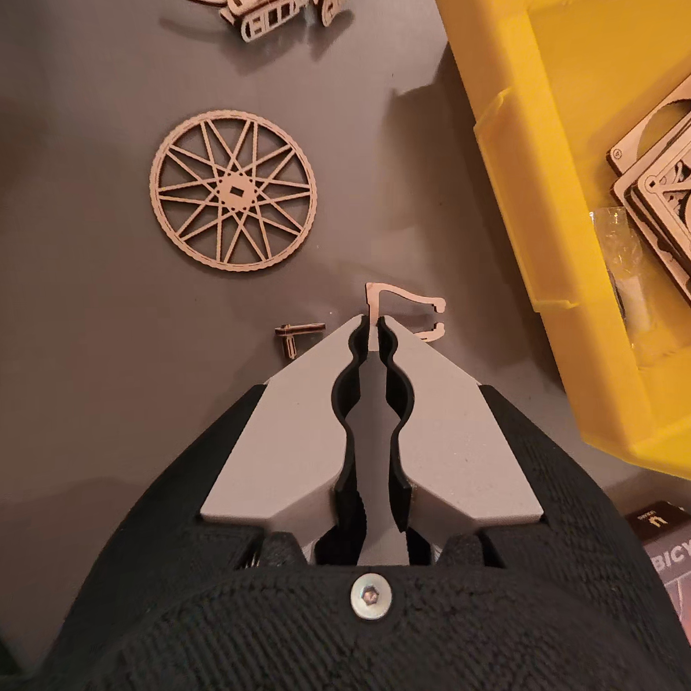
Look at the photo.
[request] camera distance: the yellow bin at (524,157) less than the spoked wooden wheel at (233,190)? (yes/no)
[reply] yes
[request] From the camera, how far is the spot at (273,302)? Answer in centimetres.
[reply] roughly 16.0 cm
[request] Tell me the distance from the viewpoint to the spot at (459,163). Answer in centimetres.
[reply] roughly 16.7 cm
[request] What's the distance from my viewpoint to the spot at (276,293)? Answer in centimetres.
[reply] roughly 16.0 cm
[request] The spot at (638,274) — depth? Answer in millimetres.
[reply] roughly 163 mm
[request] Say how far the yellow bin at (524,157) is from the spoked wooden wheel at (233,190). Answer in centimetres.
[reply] roughly 11.6 cm
